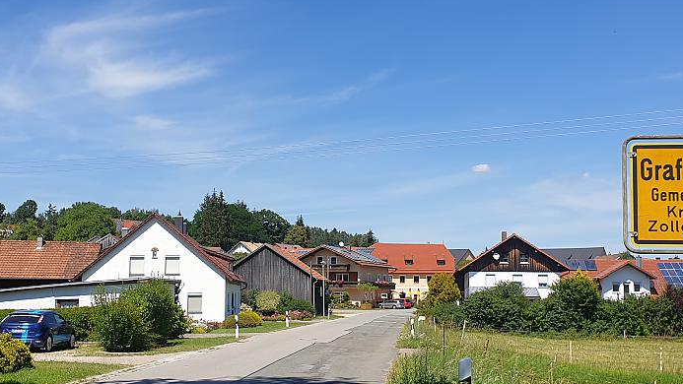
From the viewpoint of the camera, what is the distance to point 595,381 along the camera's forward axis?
64.5 ft

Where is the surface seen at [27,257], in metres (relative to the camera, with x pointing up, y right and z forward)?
(-3.97, -19.07, 46.32)

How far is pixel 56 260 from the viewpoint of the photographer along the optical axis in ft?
153

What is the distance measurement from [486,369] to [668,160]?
553 centimetres

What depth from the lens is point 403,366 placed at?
1316 cm

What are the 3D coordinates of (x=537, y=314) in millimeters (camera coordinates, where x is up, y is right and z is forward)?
(-7292, 11587, 46788)

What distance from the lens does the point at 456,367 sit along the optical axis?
1139 cm

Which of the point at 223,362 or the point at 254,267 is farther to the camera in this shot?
the point at 254,267

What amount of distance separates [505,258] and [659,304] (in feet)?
89.2

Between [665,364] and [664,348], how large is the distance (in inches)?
507

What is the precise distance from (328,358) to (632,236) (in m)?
18.6

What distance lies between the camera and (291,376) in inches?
738

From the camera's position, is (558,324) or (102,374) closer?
(102,374)

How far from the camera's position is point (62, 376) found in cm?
1753

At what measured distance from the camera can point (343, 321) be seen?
56967 millimetres

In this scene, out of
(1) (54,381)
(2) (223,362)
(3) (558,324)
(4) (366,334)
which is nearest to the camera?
(1) (54,381)

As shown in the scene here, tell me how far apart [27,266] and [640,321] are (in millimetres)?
35863

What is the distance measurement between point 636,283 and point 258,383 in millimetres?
59379

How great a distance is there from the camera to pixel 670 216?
22.1ft

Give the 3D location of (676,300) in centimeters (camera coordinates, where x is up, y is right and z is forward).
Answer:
(-617, 1885, 4496)

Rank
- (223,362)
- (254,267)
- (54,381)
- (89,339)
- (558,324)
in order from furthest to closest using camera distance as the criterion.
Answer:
(254,267), (558,324), (89,339), (223,362), (54,381)

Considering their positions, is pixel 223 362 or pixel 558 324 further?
pixel 558 324

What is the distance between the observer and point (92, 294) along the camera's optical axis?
36810 millimetres
